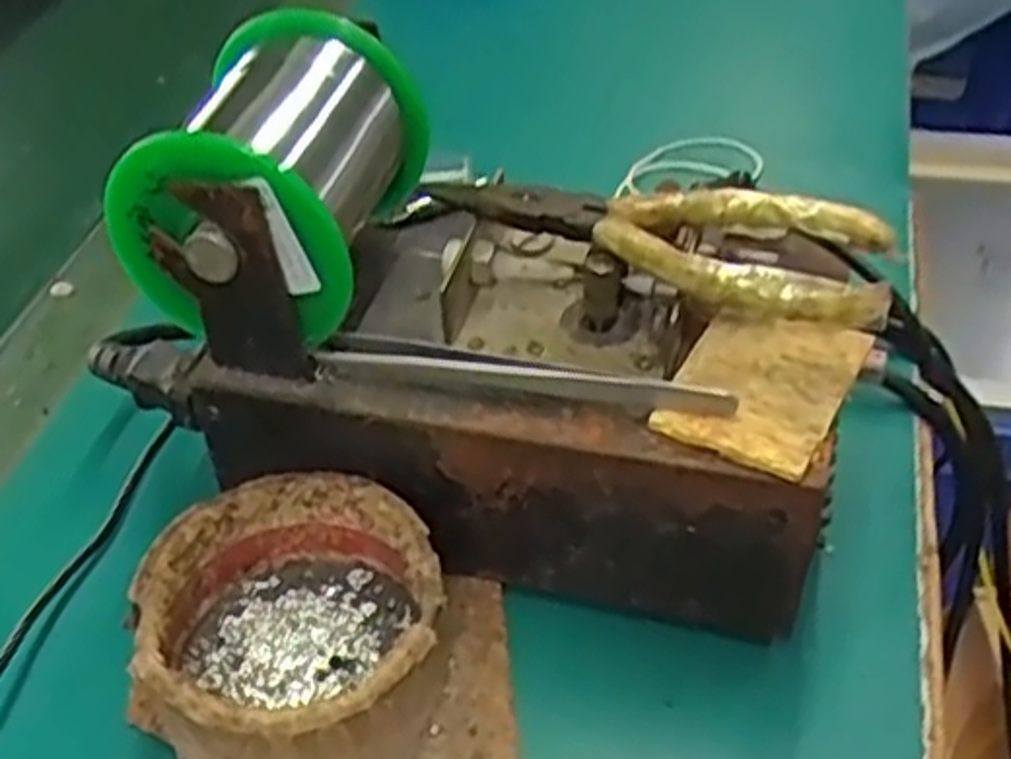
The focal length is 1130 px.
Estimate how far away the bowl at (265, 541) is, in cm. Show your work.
Endpoints: (127, 596), (444, 596)
Physical size: about 8.9 cm
Size in pixels = 444 - 127 = 317 px
Depth = focal length * physical size / size in pixels = 1130 * 8.9 / 317 = 31.7 cm
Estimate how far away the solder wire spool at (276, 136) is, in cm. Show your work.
Endpoints: (399, 60), (164, 316)
Physical size: about 10.0 cm
Size in pixels = sqrt((399 - 164)^2 + (316 - 60)^2) = 348 px
Depth = focal length * physical size / size in pixels = 1130 * 10.0 / 348 = 32.5 cm
